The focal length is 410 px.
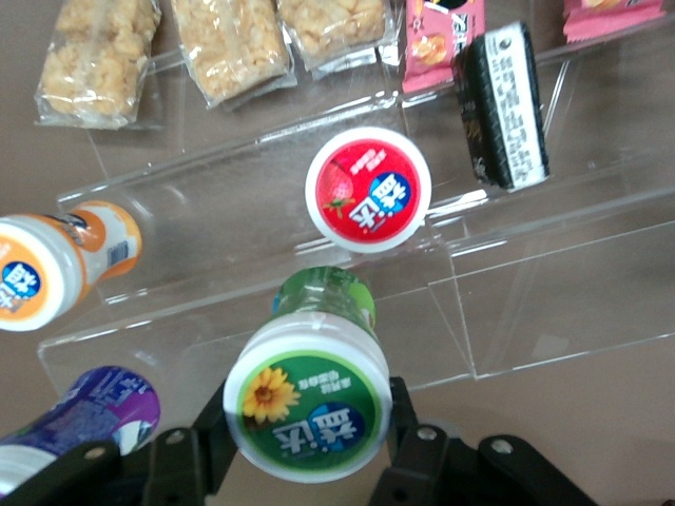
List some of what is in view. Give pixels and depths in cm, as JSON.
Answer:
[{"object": "green flower label", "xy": [308, 406], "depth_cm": 12.8}]

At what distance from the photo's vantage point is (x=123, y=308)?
14.13 inches

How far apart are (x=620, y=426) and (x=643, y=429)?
22 mm

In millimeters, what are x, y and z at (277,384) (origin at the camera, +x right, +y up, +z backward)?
(-20, -41, -126)

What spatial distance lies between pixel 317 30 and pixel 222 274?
8.32 inches

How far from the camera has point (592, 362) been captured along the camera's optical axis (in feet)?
1.221

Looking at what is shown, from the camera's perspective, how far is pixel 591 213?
336mm

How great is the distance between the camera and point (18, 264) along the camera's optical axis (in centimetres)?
18.7

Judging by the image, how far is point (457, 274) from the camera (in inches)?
13.88

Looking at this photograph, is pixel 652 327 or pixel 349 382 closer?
pixel 349 382

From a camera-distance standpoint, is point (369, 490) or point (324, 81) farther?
point (369, 490)

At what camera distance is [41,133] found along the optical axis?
1.114 ft

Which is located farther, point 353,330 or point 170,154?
point 170,154

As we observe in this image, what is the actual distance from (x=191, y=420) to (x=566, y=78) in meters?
0.359

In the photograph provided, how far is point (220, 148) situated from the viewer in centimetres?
33.6

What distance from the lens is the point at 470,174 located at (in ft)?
1.091

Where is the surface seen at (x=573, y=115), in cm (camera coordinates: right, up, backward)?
(18.3, 11.0, -32.0)

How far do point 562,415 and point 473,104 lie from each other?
0.329 metres
